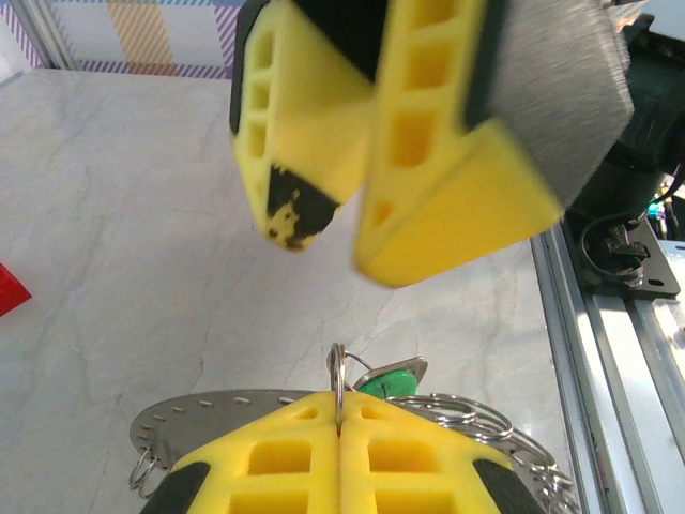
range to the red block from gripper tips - 33.7 cm
